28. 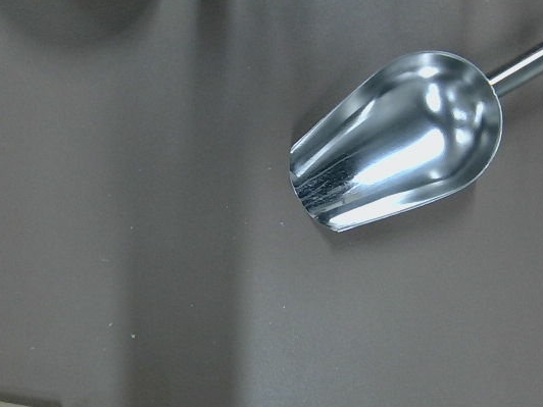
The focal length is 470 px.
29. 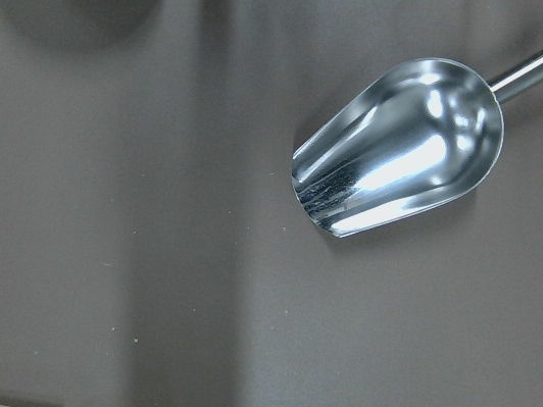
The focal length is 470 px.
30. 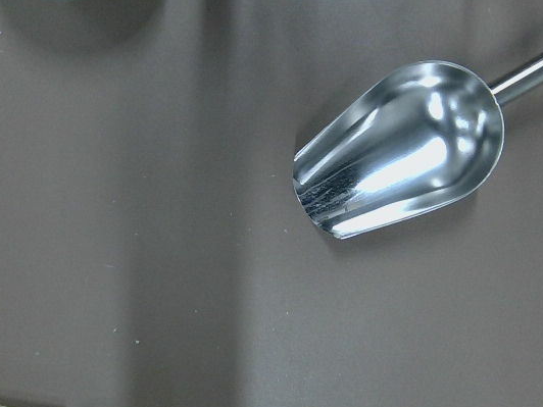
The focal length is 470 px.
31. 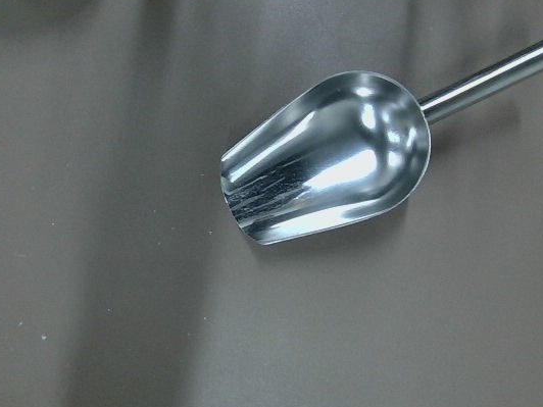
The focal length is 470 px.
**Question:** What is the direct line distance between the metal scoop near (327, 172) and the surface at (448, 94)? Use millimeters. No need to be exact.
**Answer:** 95

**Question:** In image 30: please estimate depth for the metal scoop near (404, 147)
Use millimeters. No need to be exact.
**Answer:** 333

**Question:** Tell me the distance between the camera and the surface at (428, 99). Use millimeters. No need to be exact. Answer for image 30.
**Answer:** 329

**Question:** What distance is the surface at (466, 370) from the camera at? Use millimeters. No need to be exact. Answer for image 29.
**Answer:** 351

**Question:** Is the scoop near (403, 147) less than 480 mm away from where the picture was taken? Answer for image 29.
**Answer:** yes

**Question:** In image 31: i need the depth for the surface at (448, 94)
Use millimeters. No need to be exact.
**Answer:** 311

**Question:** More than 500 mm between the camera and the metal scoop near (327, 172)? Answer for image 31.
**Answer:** no

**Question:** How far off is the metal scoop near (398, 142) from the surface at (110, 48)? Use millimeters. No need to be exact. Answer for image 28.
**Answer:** 227

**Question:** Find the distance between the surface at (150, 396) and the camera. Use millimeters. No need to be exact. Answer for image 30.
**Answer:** 366

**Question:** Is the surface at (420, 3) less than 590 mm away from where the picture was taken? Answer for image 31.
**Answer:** yes

